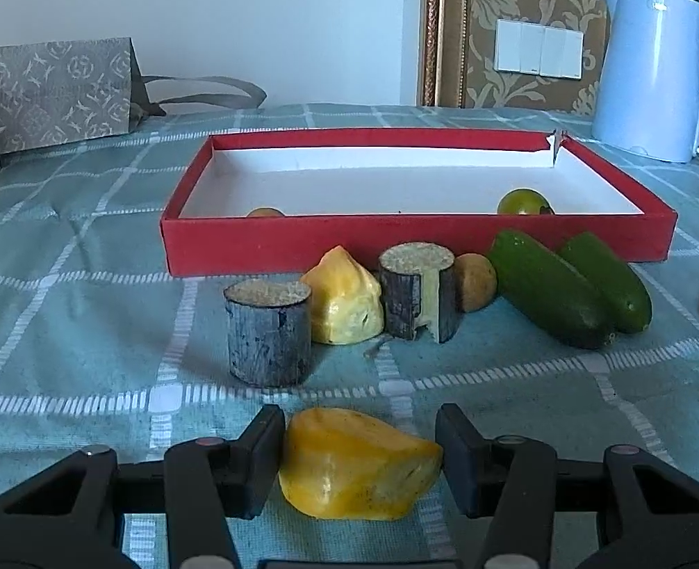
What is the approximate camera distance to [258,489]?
10.2 cm

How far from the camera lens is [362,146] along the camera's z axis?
1.415 feet

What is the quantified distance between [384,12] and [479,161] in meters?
0.511

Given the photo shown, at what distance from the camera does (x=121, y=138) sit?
1.768 feet

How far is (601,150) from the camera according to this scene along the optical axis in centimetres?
56.9

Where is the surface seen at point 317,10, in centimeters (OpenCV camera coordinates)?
(-5.5, -45.8, 78.7)

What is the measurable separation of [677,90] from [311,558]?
66.6 centimetres

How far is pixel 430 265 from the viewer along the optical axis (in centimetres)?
21.7

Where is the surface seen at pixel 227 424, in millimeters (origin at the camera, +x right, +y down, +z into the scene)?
(-43, 50, 177)

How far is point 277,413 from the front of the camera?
0.134 metres

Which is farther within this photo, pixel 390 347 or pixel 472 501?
pixel 390 347

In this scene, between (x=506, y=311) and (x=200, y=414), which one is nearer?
(x=200, y=414)

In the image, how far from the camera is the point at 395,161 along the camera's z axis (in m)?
0.436

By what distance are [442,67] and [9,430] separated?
781mm

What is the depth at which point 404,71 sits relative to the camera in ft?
2.770

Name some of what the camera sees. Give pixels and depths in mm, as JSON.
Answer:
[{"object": "red tray", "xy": [342, 236], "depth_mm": 267}, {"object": "grey paper bag", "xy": [39, 94], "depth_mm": 497}, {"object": "small potato-like fruit", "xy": [475, 281], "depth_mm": 240}, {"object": "small brown fruit", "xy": [265, 213], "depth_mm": 274}, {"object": "blue kettle", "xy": [660, 67], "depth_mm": 527}]

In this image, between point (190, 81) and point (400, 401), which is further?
point (190, 81)

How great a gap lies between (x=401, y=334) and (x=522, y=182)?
248 millimetres
